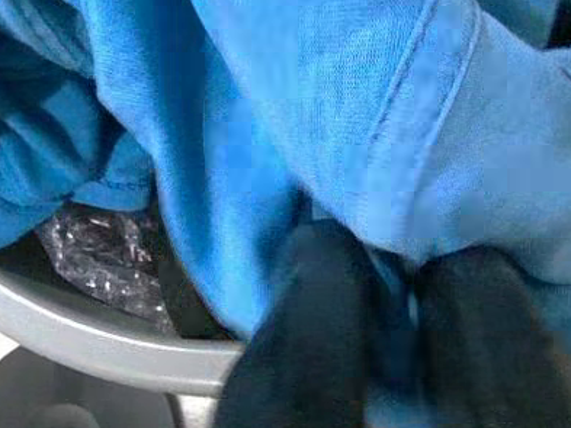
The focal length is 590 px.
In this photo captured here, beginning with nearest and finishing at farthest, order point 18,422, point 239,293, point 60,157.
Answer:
1. point 239,293
2. point 60,157
3. point 18,422

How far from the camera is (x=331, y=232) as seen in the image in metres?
0.085

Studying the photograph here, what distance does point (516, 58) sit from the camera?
0.076 metres

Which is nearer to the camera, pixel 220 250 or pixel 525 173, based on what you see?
pixel 525 173

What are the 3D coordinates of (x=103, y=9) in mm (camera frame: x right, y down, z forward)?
(-33, -38, 113)

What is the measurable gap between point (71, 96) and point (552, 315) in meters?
0.145

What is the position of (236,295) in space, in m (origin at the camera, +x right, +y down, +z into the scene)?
(-0.009, 0.015, 0.111)

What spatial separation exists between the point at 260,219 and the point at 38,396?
2.499 feet

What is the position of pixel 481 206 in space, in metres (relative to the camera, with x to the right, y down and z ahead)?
(0.026, -0.001, 0.077)

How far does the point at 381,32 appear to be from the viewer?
0.072 m

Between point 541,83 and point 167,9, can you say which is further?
point 167,9

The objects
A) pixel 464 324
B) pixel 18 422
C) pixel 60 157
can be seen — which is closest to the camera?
pixel 464 324

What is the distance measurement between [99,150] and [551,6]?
0.438 ft

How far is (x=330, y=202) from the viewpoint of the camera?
0.266 feet

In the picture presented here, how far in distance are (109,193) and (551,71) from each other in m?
0.148

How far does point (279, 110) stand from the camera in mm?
82

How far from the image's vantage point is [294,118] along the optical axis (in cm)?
8.1

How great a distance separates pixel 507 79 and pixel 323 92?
2.4 cm

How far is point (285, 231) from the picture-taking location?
10.4cm

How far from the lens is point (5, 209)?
0.634ft

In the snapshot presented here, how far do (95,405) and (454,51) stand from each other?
0.764 meters

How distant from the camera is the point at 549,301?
93 millimetres

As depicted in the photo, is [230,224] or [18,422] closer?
[230,224]
